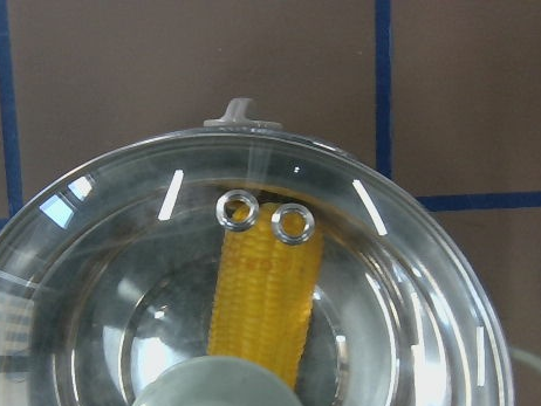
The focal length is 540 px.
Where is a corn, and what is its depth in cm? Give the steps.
Location: (266, 275)
Edge pixels: (216, 282), (312, 301)
Size in the image = √((312 − 216)² + (301 − 282)²) = 98 px
True size ≈ 4.9 cm
Depth = focal length × true size / size in the image = 540 × 4.9 / 98 = 27.0 cm
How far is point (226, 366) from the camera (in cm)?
19.7
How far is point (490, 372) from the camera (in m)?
0.225
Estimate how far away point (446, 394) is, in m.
0.246
